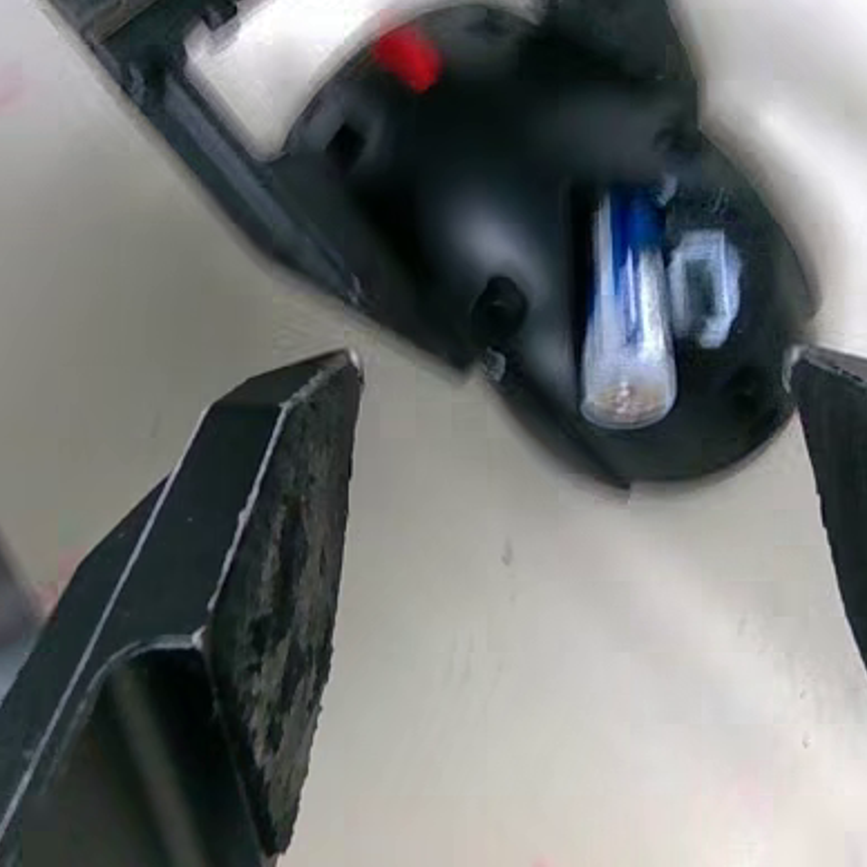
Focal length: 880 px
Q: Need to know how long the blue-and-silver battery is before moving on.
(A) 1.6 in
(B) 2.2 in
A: A
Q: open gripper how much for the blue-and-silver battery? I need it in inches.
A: 0.5 in
